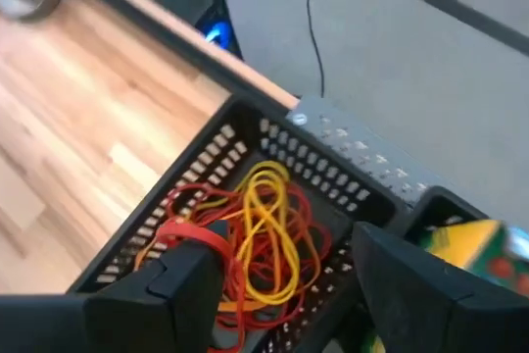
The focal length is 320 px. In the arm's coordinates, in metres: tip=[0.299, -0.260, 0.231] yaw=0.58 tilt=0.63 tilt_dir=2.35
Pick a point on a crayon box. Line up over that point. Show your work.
Crayon box: pixel (500, 250)
Spot straight below the gripper: (305, 245)
Offset right in the picture: about 0.067 m
Offset up in the picture: about -0.006 m
Picture right, in the arm's axes = (cos(yaw), sin(yaw)) = (cos(0.58), sin(0.58)) = (0.836, 0.548)
Picture up, in the arm's axes = (-sin(yaw), cos(yaw)) = (-0.548, 0.836)
Move = offset right * picture right + offset up * picture up = 0.067 * (0.836, 0.548) + (-0.006) * (-0.548, 0.836) = (0.059, 0.032) m
Goal = tip + move = (0.299, -0.260) + (0.059, 0.032) = (0.358, -0.228) m
Distance to move = sqrt(0.059^2 + 0.032^2) = 0.067 m
Already lined up (within 0.02 m)? 0.067 >= 0.02, so no
